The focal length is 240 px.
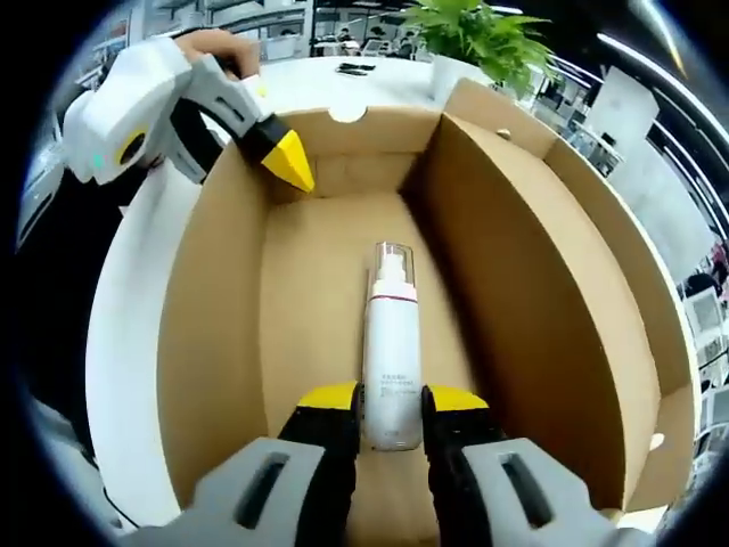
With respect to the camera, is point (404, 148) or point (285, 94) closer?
point (404, 148)

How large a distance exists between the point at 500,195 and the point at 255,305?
0.555 ft

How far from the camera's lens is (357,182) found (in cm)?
20.2

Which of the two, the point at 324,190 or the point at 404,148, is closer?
the point at 404,148

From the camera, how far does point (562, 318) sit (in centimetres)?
8.9

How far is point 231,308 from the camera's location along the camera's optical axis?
0.11 meters

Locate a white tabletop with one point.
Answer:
(131, 342)

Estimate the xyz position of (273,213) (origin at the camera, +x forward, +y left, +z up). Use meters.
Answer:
(0.195, 0.096, 0.058)

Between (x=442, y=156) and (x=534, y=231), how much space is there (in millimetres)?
104

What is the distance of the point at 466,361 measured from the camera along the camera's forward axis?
14.8cm

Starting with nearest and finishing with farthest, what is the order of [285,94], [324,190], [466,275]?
[466,275] → [324,190] → [285,94]

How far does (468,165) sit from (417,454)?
18.8 centimetres

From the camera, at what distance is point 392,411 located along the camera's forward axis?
0.10 metres

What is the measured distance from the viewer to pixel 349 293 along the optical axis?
165mm

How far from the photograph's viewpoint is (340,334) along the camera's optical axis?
14.9 centimetres

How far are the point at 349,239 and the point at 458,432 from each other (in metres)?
0.16

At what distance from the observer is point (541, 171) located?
16.5 centimetres

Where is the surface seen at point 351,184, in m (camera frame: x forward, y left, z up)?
(0.201, 0.027, 0.084)
